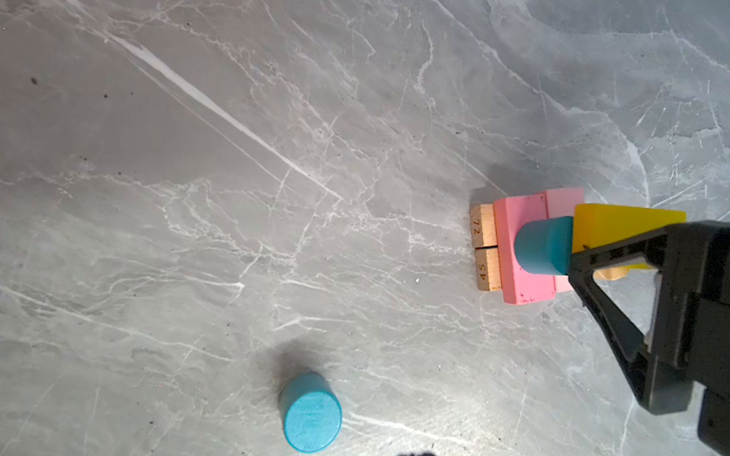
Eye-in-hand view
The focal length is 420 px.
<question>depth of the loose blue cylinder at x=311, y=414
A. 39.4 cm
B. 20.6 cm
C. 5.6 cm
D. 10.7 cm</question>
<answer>B.</answer>
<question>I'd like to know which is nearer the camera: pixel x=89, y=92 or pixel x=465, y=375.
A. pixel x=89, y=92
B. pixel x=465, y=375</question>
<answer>A.</answer>
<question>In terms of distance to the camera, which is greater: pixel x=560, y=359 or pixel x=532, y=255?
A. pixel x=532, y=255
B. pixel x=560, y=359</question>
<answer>B.</answer>
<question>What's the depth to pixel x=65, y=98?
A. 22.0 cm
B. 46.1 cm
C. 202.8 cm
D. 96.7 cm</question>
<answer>A.</answer>
